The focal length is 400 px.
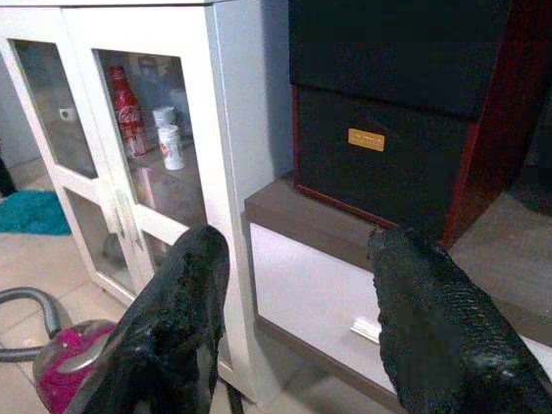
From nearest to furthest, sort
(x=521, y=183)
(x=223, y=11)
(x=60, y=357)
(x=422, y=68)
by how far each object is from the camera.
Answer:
(x=422, y=68) < (x=223, y=11) < (x=521, y=183) < (x=60, y=357)

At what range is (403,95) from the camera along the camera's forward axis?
0.408m

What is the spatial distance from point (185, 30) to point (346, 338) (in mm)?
470

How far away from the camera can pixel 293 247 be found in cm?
56.5

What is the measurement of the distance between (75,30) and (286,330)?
61.6 centimetres

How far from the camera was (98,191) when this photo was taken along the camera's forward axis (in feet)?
2.835

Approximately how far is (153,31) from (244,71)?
0.132 metres

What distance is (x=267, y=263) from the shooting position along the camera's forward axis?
62.2 centimetres

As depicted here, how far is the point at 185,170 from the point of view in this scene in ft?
2.372

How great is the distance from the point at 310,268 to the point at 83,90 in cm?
54.7

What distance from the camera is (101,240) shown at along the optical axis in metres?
1.100

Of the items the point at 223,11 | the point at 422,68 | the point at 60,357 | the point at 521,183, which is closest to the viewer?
the point at 422,68

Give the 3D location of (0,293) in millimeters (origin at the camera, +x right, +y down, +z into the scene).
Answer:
(-832, 262, 1189)

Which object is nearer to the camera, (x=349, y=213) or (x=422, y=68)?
(x=422, y=68)

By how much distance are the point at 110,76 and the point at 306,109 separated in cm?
41.3

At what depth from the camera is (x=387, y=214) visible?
489 millimetres

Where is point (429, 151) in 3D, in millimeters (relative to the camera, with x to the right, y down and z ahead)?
(161, -58, 417)

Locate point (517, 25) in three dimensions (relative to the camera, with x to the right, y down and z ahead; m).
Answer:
(0.210, -0.158, 0.349)

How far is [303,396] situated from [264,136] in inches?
24.07

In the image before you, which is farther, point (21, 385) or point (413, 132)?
point (21, 385)

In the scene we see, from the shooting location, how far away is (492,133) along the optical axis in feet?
1.369

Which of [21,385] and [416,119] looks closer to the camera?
[416,119]

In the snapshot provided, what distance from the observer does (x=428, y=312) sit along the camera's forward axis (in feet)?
0.221
